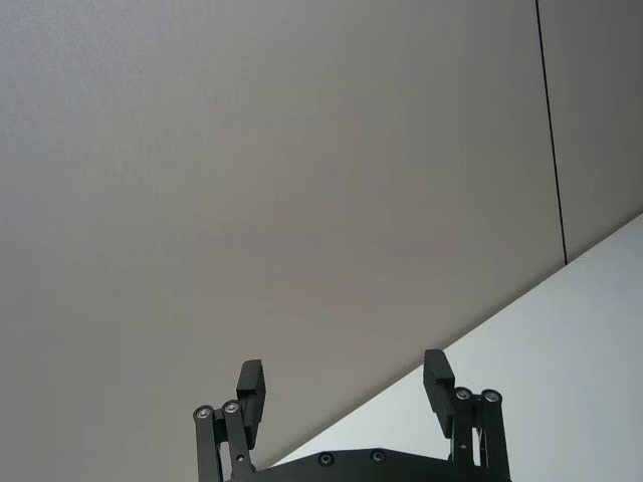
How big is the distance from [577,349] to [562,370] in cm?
3.1

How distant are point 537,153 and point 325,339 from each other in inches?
11.49

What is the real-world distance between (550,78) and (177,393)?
17.69 inches

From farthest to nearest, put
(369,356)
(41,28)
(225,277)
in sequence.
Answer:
(369,356) → (225,277) → (41,28)

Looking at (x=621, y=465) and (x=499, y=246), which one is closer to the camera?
(x=621, y=465)

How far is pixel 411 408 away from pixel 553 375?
4.99 inches

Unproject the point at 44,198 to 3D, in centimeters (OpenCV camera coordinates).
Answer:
(-16.2, -2.6, 22.9)

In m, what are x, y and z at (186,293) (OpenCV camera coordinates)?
(-0.095, 0.036, 0.281)

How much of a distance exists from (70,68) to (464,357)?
0.38 metres

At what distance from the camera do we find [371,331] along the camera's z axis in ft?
1.21

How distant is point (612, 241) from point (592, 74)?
207 mm

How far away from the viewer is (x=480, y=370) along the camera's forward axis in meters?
0.36

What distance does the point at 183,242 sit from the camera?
0.888 ft

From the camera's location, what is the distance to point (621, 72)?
1.460 feet

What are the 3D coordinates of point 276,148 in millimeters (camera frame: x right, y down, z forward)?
(-31, -68, 284)

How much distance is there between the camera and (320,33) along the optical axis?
280 mm

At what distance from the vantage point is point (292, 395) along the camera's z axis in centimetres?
34.9

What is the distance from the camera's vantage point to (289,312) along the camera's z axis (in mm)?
323

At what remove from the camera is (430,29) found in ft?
1.05

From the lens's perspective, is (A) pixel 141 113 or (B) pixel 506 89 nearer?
(A) pixel 141 113

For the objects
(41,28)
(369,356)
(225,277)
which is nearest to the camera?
(41,28)

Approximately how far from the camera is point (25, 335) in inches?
9.57

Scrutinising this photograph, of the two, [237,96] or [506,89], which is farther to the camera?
[506,89]
